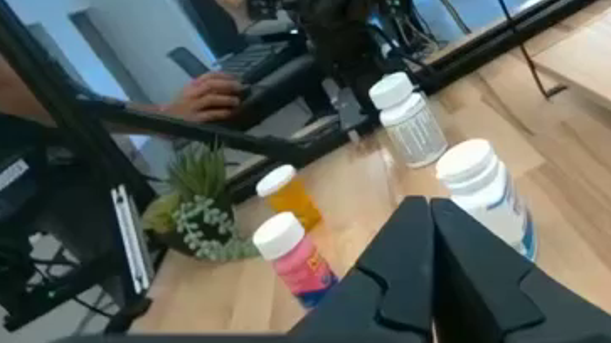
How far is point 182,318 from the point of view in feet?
1.94

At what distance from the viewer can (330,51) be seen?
67.7 centimetres

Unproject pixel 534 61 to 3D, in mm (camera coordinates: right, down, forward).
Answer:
(225, -108, 509)

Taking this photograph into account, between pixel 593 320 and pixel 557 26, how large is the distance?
73.5 cm

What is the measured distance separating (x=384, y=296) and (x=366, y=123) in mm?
683

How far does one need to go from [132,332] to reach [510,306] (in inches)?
24.79

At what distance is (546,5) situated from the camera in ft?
2.46

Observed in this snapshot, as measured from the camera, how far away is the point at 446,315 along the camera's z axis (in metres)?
0.09

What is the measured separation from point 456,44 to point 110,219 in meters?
0.56

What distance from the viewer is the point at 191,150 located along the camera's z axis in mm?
782

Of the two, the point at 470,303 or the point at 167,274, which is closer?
the point at 470,303

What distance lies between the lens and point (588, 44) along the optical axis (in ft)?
1.53

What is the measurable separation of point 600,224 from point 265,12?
381mm

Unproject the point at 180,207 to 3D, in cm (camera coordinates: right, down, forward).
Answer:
(-14.4, 4.1, 68.0)

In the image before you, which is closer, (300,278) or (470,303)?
(470,303)

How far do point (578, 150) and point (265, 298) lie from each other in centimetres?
30.8

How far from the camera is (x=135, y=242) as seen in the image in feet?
2.54

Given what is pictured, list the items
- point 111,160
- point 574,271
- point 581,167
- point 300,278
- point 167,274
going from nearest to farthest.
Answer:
point 574,271, point 581,167, point 300,278, point 167,274, point 111,160

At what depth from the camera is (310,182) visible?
702 millimetres

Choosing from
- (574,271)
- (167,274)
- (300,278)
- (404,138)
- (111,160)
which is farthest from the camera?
(111,160)

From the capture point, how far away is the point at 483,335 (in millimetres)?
69

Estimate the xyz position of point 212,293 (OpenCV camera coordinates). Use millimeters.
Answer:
(-93, 125, 598)

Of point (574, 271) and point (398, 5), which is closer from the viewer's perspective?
point (574, 271)
